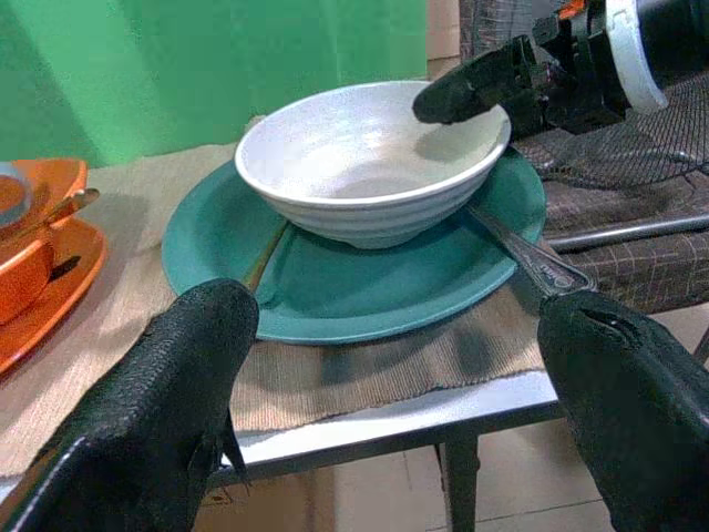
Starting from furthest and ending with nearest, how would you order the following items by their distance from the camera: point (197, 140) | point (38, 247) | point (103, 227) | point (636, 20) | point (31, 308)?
point (197, 140)
point (103, 227)
point (31, 308)
point (38, 247)
point (636, 20)

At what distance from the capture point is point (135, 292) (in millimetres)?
268

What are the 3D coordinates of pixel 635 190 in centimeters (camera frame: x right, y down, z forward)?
(40.3, -11.1, 64.8)

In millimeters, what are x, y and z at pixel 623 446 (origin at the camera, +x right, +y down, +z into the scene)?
(42, 29, 71)

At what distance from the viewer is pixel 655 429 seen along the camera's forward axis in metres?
0.063

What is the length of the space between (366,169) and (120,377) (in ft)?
0.835

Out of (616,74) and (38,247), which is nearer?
(616,74)

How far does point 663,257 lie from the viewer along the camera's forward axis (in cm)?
58.4

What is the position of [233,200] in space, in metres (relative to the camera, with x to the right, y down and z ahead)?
(-0.081, -0.043, 0.291)

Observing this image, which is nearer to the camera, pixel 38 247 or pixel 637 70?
pixel 637 70

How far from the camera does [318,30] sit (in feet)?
1.221

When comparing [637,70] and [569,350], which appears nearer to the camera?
[569,350]

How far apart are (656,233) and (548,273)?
0.508 metres

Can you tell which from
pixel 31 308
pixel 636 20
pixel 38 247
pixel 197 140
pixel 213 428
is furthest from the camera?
pixel 197 140

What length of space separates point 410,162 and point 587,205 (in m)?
0.461

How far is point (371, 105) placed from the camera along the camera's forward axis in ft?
0.985

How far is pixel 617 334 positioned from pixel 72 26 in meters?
0.429

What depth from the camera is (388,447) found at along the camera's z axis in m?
0.188

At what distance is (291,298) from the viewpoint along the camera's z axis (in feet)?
0.768

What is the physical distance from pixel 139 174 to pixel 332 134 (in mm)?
201

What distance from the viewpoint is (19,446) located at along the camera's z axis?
0.659 feet

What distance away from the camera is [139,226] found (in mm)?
325

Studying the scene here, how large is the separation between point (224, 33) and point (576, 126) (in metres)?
0.289
